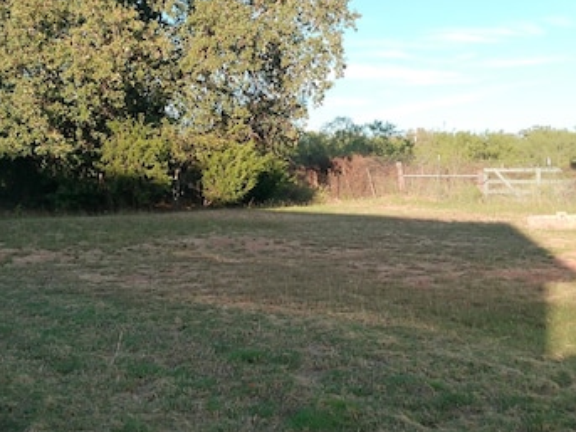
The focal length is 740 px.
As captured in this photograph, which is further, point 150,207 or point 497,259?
point 150,207

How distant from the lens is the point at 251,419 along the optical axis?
13.1 ft

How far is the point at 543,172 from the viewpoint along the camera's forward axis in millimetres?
23592

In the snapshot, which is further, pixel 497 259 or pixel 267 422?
pixel 497 259

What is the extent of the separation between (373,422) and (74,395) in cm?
172

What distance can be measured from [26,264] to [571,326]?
23.8 ft

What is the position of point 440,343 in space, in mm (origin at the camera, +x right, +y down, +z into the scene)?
(1111, 928, 5637)

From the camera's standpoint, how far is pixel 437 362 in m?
5.10

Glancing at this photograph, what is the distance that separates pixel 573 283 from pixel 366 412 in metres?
5.06

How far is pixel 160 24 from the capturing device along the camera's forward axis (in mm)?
22844

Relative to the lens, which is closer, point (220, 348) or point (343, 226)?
point (220, 348)

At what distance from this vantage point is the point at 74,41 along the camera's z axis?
773 inches

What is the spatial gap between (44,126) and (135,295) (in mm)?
13770

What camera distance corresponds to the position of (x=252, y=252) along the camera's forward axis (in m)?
11.6

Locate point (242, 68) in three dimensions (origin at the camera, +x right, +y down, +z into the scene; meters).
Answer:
(-1.39, -4.52, 22.42)

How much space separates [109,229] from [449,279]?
28.1 feet

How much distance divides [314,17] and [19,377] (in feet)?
69.6

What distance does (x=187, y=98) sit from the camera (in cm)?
2239

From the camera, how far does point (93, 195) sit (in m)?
21.6

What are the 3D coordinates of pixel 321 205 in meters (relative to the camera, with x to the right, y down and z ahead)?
(1.07, -0.35, 24.45)

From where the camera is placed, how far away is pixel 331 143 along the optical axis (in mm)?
32966

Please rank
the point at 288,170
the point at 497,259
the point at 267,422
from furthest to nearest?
1. the point at 288,170
2. the point at 497,259
3. the point at 267,422

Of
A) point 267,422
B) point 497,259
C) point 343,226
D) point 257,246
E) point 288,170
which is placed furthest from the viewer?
point 288,170
